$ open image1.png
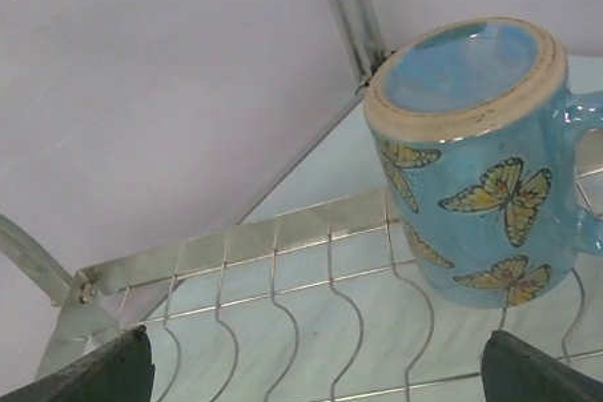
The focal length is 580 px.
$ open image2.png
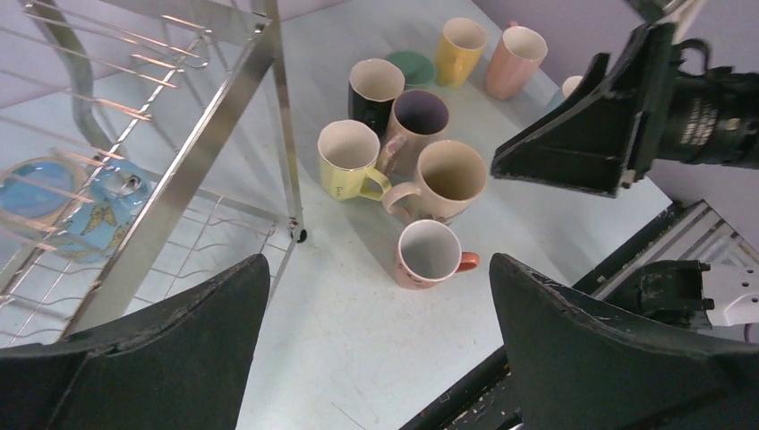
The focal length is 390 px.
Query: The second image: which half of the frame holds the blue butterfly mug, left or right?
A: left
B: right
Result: A
